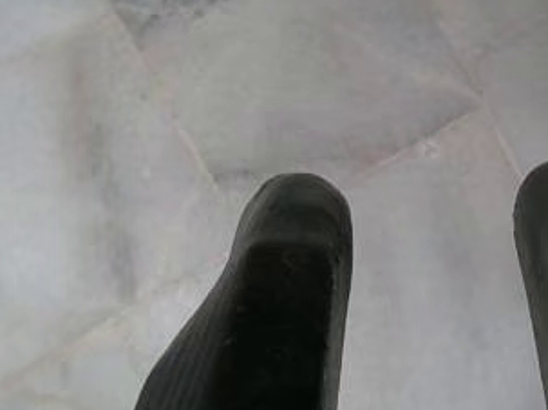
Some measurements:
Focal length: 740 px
Q: Need depth of the spot at (431,76) from the camera. Answer in a sentence.
A: The camera sees the spot at (431,76) at a depth of 0.631 meters.
Q: If I'm looking through this camera, how far away is the spot at (384,389)? Answer in a sentence.
A: From where the picture was taken, the spot at (384,389) is about 0.661 meters away.
Q: Can you estimate how far the spot at (498,35) is from the spot at (201,98)? Answer in a sentence.
A: The real-world distance between the spot at (201,98) and the spot at (498,35) is approximately 0.274 meters.
Q: Is the separation between the spot at (498,35) and the camera under 0.26 meters? Write 1 for yes and 0 for no.
A: 0
Q: How far does the spot at (380,120) lie from the point of view of this shot? Answer in a sentence.
A: Judging by eye, the spot at (380,120) is 0.645 meters from the camera.
